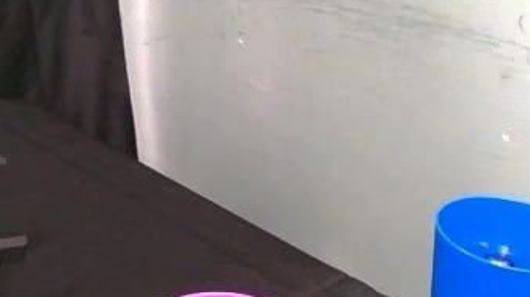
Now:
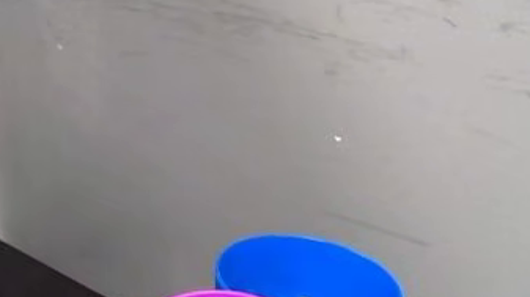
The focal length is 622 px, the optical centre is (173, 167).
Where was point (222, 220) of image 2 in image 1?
[380, 207]
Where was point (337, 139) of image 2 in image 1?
[505, 138]
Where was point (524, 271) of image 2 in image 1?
out of view
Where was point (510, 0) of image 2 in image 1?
out of view
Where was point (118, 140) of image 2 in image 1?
[286, 128]
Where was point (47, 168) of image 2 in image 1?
[213, 150]
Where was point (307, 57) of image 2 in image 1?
[484, 61]
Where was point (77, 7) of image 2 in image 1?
[263, 6]
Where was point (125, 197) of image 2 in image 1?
[285, 180]
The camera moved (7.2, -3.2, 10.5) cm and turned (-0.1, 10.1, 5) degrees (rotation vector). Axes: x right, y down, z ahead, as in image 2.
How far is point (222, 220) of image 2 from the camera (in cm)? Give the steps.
Same point in image 1: (380, 207)
Lens distortion: small
Corrected for the turn = (380, 207) rotated by (0.1, -10.1, -5) degrees = (266, 191)
Parallax in x = 266 - 222 = 44 px
Pixels from centre = 266 - 173 = 93 px
Depth = (focal length · move right - pixels from centre · move ahead) / parallax = (622 · 7.2 - 93 · 10.5) / 44 = (4478.4 - 976.5) / 44 = 3501.9 / 44 = 79.6 cm
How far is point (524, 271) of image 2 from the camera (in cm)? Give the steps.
Same point in image 1: out of view, so can't triangulate
Estimated depth ≈ 57.1 cm
